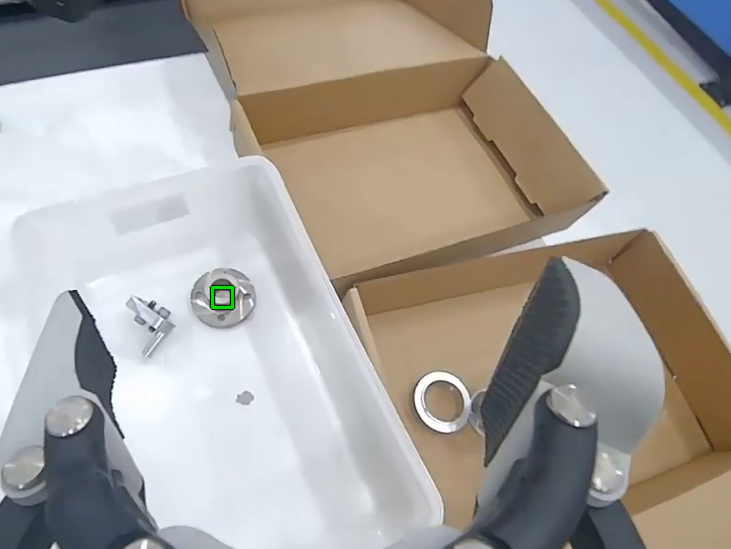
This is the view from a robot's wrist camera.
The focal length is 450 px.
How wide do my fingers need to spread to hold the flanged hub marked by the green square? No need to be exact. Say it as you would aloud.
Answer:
five centimetres
